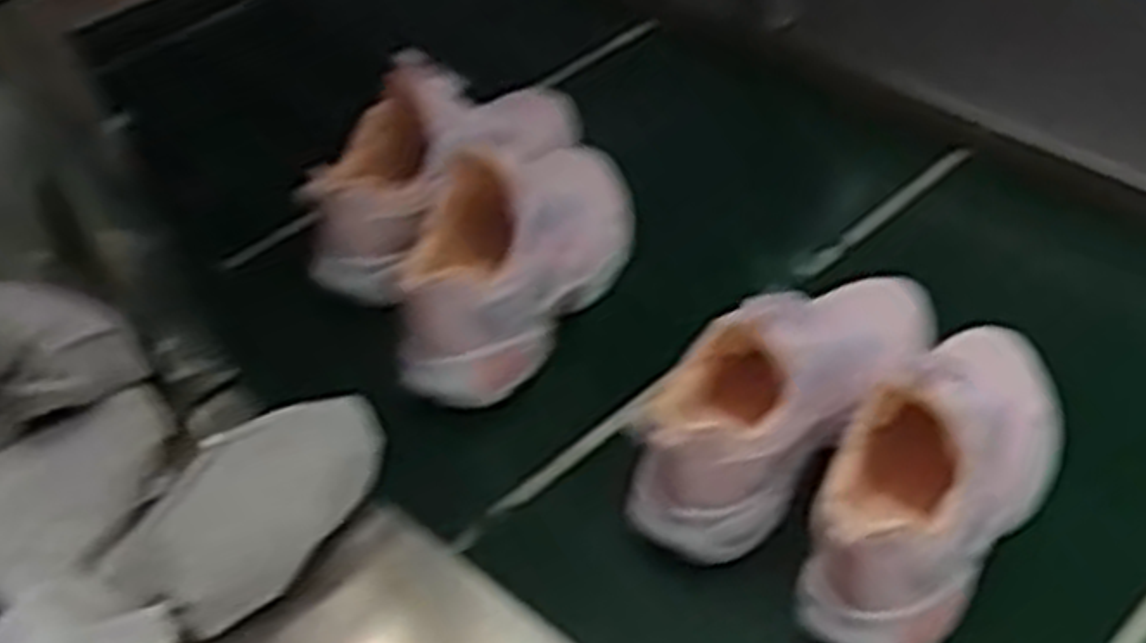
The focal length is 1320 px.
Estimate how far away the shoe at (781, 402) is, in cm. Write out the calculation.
Opposite edges: (900, 275), (666, 550)
True size parallel to the image plane ~ 20.1 cm
Size in pixels = sqrt((900 - 666)**2 + (550 - 275)**2) = 361 px
Distance from the camera = focal length * true size / size in pixels = 1320 * 20.1 / 361 = 73.5 cm
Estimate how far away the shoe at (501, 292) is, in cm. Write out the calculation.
Opposite edges: (488, 147), (488, 407)
True size parallel to the image plane ~ 16.6 cm
Size in pixels = 407 - 147 = 260 px
Distance from the camera = focal length * true size / size in pixels = 1320 * 16.6 / 260 = 84.3 cm
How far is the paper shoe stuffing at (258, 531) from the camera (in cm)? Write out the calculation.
Opposite edges: (371, 404), (180, 625)
True size parallel to the image plane ~ 14.9 cm
Size in pixels = sqrt((371 - 180)**2 + (625 - 404)**2) = 292 px
Distance from the camera = focal length * true size / size in pixels = 1320 * 14.9 / 292 = 67.4 cm
